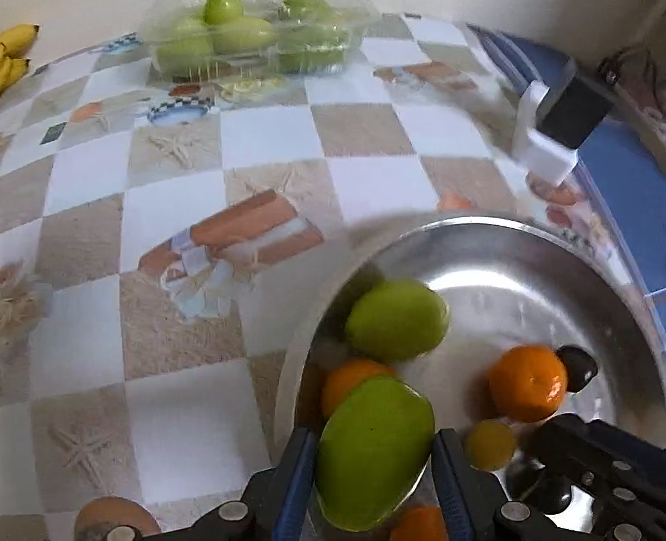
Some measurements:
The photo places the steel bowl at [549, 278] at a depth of 20.9 centimetres.
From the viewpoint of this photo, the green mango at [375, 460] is 10.1 centimetres away.
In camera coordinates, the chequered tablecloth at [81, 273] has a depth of 19.1 centimetres.
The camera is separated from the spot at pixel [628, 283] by 23.6 centimetres.
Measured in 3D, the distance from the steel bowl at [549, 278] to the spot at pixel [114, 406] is 25.5 centimetres.
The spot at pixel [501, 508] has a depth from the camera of 6.8 centimetres.
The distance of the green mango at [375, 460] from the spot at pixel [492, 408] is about 10.7 centimetres.
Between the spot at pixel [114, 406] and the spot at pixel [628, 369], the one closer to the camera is the spot at pixel [114, 406].
